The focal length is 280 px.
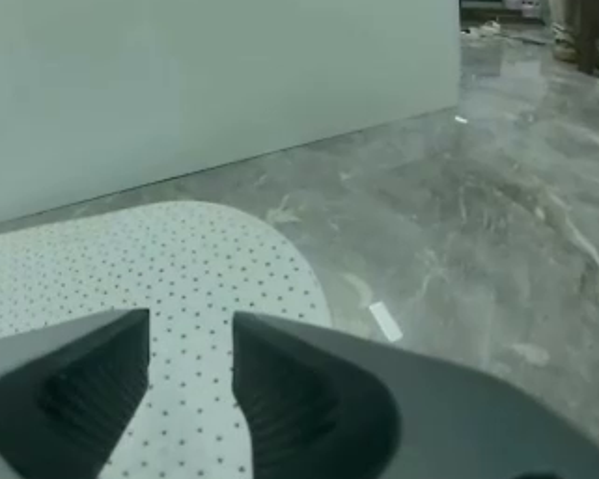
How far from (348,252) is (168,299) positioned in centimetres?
17.4

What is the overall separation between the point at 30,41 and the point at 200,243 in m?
0.356

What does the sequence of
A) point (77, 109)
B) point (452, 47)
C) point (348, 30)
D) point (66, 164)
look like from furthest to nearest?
point (452, 47)
point (348, 30)
point (66, 164)
point (77, 109)

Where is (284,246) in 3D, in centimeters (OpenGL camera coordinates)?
(-1.5, -0.8, -29.4)

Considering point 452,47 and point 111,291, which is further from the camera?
point 452,47

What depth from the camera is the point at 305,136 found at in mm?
462

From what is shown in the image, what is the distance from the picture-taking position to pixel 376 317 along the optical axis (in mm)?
240

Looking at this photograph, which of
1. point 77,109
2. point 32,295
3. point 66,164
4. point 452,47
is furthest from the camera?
point 452,47

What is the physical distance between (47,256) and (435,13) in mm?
741

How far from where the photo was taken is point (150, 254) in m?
0.277

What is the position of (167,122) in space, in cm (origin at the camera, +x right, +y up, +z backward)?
(-18.4, 16.7, -34.9)

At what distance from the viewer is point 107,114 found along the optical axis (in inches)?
11.93

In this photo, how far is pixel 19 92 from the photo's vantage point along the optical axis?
8.73 inches

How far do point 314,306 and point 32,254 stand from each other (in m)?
0.352

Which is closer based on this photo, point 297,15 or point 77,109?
point 77,109

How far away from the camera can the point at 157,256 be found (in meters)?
0.275

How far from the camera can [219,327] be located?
0.224m

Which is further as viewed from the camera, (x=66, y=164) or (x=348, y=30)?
(x=348, y=30)

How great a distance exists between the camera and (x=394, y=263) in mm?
278

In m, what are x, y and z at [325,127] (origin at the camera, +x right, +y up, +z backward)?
(0.051, 0.185, -0.468)

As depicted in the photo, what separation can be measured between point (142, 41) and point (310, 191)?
0.986 feet

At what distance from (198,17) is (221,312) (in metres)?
0.359

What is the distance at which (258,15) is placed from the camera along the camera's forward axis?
0.313 meters
